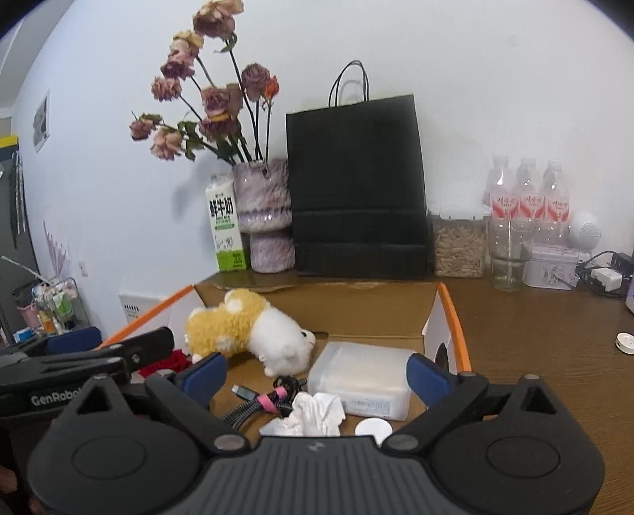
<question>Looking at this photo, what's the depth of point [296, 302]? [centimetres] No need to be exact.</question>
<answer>Estimated at 36 centimetres.</answer>
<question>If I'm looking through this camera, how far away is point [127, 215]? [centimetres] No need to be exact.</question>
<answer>It's roughly 93 centimetres from the lens.</answer>
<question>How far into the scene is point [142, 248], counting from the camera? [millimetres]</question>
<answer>Somewhere near 961 millimetres.</answer>
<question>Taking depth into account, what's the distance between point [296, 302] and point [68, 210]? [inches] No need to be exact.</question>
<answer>Around 62 inches, point to point.</answer>
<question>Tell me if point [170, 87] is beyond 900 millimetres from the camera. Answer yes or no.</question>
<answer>No.</answer>
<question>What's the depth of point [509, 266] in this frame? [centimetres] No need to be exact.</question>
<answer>About 42 centimetres from the camera.</answer>
